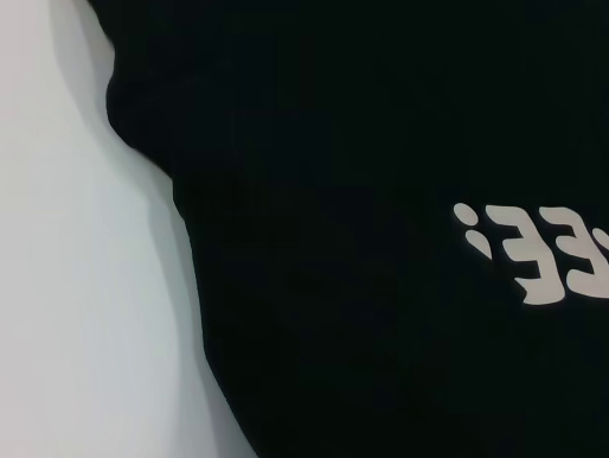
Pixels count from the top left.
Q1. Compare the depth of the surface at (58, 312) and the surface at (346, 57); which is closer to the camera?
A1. The surface at (58, 312)

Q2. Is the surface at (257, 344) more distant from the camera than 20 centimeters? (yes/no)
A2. Yes

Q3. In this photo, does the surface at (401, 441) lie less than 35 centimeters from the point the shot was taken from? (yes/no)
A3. Yes

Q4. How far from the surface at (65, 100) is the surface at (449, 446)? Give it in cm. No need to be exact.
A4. 19 centimeters

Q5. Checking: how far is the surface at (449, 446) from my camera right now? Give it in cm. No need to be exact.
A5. 26 centimeters

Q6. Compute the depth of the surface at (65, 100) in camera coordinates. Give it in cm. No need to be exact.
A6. 27 centimeters

